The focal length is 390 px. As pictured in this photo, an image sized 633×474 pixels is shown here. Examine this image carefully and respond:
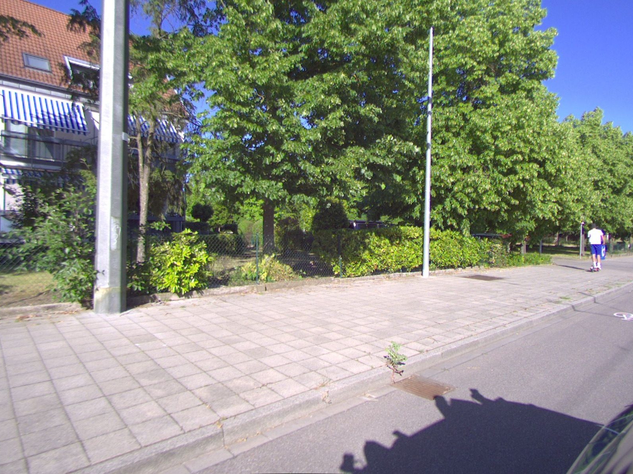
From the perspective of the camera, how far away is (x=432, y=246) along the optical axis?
496 inches

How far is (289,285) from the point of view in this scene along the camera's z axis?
873 centimetres

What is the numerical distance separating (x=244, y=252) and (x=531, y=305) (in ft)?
41.5

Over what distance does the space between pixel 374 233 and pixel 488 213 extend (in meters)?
5.79

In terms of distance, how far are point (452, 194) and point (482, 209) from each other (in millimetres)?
1568

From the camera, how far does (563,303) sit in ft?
26.6

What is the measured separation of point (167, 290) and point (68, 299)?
5.49 feet

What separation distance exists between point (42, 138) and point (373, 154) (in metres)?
13.2

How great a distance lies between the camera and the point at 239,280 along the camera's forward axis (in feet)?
28.1

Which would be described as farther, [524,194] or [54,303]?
[524,194]

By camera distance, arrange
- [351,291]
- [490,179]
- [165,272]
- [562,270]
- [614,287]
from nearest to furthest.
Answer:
[165,272], [351,291], [614,287], [490,179], [562,270]

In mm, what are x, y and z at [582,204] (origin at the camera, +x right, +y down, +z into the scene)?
(11467, -1346, 17454)

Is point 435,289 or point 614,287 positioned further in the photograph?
point 614,287

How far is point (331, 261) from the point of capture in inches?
392

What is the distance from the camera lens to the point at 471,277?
11779 millimetres

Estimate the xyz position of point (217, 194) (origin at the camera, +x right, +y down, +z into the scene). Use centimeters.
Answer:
(-202, -84, 792)

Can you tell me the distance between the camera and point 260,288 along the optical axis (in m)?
8.13

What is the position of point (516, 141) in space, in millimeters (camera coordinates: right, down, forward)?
(6322, -2933, 12714)

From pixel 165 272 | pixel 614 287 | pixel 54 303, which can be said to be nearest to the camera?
pixel 54 303

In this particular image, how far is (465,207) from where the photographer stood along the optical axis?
42.0 feet

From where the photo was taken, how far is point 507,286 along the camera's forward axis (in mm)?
10160

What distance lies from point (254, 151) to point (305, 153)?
3.68 ft

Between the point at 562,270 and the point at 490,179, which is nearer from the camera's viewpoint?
the point at 490,179
